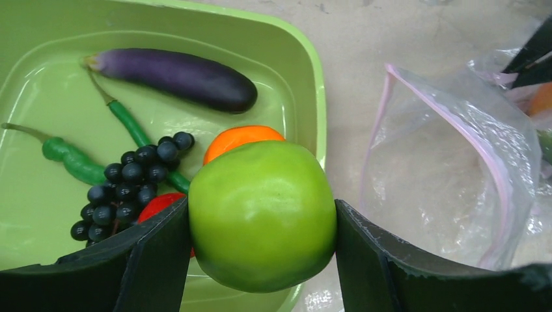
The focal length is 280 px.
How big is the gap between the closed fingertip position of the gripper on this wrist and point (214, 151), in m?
0.122

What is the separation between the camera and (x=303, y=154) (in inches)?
5.20

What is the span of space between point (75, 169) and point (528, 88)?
491mm

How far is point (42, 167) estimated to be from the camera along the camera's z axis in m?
0.296

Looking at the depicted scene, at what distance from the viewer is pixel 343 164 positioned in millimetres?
312

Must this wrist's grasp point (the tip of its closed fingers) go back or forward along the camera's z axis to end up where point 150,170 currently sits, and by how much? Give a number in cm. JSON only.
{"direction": "forward", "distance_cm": 10.6}

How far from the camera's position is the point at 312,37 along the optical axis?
0.340m

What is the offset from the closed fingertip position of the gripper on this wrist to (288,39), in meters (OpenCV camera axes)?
(0.016, -0.132, 0.109)

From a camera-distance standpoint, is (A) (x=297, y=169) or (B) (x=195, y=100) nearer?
(A) (x=297, y=169)

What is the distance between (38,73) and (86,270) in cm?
35.4

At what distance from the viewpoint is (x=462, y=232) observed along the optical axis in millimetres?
300

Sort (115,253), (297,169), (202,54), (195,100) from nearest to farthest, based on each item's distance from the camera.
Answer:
1. (115,253)
2. (297,169)
3. (195,100)
4. (202,54)

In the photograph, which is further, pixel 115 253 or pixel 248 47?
pixel 248 47

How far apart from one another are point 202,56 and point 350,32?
18.1 centimetres

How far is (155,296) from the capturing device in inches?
3.73

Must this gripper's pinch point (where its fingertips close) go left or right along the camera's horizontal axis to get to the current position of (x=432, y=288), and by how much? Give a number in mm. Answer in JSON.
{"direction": "right", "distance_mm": 36}

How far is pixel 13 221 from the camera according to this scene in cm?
28.5

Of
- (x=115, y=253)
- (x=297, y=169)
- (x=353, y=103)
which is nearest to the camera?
(x=115, y=253)

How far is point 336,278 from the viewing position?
0.947ft

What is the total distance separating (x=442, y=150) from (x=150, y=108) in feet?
1.093

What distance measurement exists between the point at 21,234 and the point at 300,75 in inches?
12.80

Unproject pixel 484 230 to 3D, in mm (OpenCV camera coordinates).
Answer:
(222, 80, 301)

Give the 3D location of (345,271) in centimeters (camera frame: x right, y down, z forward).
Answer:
(2.8, 4.8, 11.6)

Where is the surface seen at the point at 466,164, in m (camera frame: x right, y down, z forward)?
(0.211, 0.008, 0.315)

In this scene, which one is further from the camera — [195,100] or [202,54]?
[202,54]

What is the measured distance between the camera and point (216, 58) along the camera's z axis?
0.307 meters

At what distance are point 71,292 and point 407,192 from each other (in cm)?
31.1
